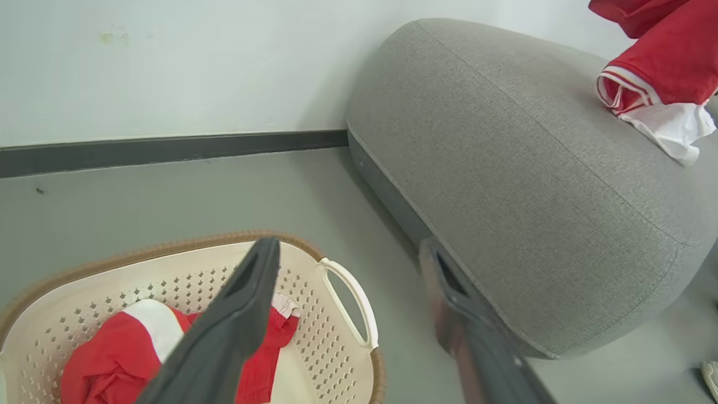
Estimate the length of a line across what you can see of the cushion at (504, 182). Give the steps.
Actual span ≈ 54.3 cm
Endpoints: (346, 123), (705, 258)
Span in the image = √((705 − 346)² + (258 − 123)²) = 384 px
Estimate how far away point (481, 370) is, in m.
0.078
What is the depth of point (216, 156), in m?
0.634
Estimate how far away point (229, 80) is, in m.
0.542
